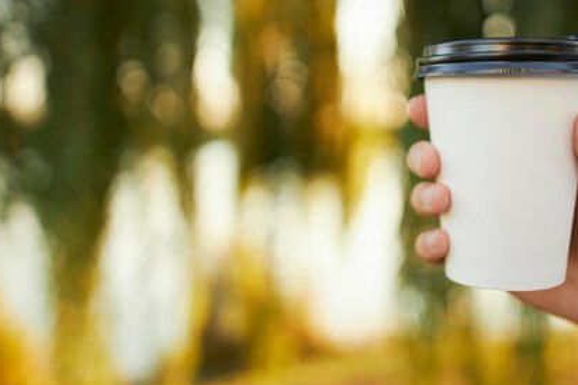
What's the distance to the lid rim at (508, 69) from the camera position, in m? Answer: I'd say 0.437 m.
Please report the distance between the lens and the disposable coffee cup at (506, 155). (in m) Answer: The depth is 0.458 m.
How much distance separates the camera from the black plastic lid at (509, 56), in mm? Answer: Around 441 mm.
